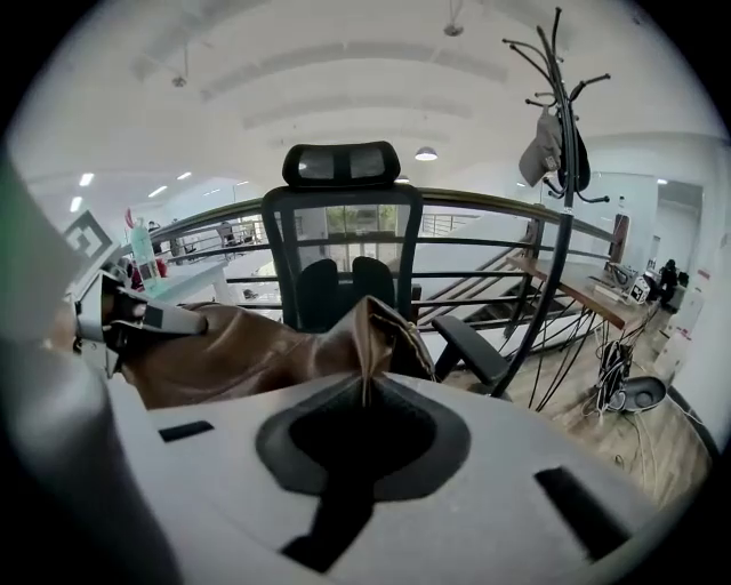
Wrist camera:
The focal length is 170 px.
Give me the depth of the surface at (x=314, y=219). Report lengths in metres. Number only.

0.504

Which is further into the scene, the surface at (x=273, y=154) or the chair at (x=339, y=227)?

surface at (x=273, y=154)

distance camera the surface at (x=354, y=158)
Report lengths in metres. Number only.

0.478

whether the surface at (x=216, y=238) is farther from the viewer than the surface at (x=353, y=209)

Yes.

